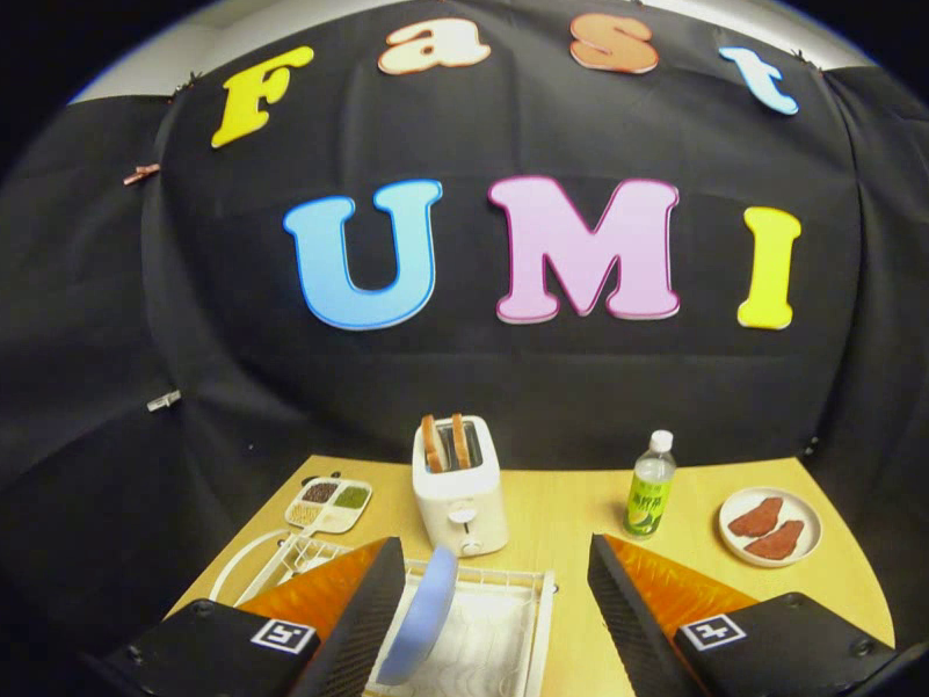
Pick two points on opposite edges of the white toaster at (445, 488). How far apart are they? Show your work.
Physical size ≈ 11.3 cm
Edge pixels: (414, 493), (499, 481)
Apparent size = sqrt((499 - 414)^2 + (493 - 481)^2) = 86 px
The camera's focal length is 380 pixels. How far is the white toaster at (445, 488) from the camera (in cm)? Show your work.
Depth = focal length * physical size / apparent size = 380 * 11.3 / 86 = 49.9 cm
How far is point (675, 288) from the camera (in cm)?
63.0
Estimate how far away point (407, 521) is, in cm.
60.5
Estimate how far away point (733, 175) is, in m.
0.52
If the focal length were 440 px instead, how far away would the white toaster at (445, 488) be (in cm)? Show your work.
Depth = focal length * physical size / apparent size = 440 * 11.3 / 86 = 57.8 cm
